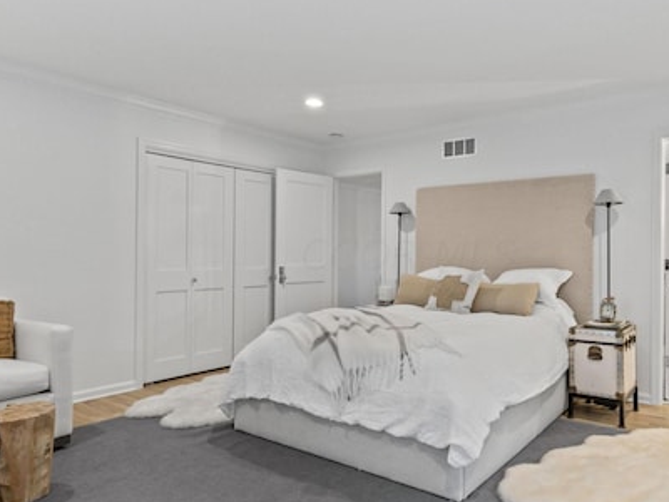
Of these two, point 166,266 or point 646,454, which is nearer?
point 646,454

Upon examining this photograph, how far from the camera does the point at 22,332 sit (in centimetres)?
361

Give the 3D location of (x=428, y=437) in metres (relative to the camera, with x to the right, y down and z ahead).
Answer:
(0.45, 0.87, 2.41)

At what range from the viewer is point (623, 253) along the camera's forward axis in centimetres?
394

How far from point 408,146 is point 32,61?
10.6 feet

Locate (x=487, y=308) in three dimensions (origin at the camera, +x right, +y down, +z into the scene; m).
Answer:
(1.18, 0.44, 3.90)

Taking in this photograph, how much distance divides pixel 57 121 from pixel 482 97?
3.29m

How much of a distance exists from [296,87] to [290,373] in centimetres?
229

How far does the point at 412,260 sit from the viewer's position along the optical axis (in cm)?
544

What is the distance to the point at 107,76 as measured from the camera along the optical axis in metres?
4.17

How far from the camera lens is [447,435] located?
2.34 metres

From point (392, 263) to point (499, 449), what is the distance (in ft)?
10.0

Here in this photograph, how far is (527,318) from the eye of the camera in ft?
11.7

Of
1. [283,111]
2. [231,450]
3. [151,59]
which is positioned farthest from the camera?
[283,111]

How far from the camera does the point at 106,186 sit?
4.55 metres

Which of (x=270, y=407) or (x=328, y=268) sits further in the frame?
(x=328, y=268)

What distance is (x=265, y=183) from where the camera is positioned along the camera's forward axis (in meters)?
5.81

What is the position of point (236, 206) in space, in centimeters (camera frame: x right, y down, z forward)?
(-96, -45, 553)

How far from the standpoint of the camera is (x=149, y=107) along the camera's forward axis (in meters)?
4.77

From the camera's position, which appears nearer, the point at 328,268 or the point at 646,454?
the point at 646,454

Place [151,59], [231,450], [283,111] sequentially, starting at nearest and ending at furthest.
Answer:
1. [231,450]
2. [151,59]
3. [283,111]

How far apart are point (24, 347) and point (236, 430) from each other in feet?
4.62

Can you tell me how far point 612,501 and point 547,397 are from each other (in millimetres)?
1146
